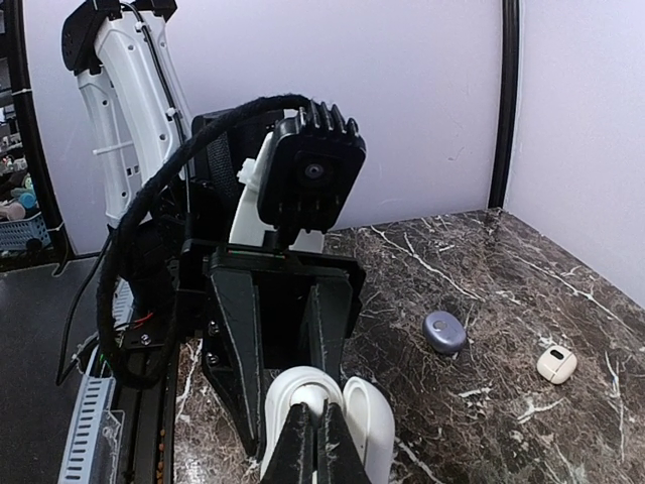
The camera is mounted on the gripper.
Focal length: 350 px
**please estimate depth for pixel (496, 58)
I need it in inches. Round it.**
Depth: 25 inches.

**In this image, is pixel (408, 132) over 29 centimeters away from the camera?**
Yes

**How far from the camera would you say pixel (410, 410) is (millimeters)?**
The depth is 314 millimeters.

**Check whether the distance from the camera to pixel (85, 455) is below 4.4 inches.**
No

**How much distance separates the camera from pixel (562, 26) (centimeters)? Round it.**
Looks like 47 centimeters.

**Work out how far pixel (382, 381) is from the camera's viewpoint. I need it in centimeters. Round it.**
Maybe 35 centimeters.

